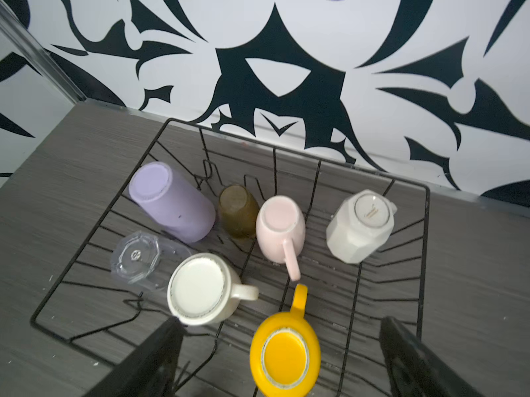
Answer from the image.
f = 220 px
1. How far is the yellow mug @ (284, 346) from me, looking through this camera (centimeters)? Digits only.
24.3
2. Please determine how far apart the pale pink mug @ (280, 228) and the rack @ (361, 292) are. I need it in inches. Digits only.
7.8
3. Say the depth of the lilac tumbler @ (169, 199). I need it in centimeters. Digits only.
30.3
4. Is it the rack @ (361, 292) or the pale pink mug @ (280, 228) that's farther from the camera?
rack
